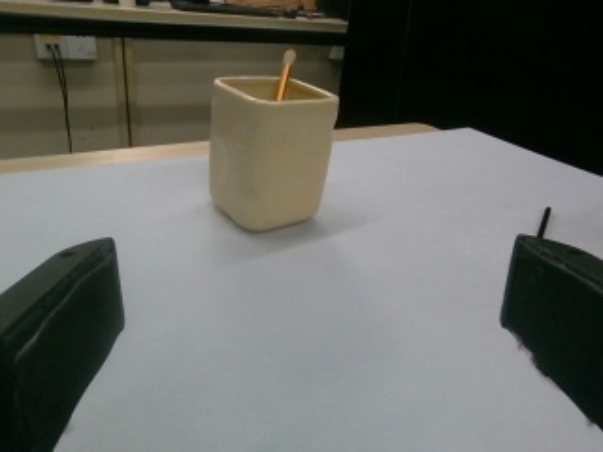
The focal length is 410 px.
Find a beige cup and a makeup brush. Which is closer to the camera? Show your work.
Beige cup: at (270, 134), depth ≈ 29.2 cm
Makeup brush: at (289, 57), depth ≈ 36.0 cm
Comparison: 29.2 < 36.0
Closer to the camera: beige cup
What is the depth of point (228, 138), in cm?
31.4
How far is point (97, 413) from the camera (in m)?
0.189
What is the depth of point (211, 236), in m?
0.330
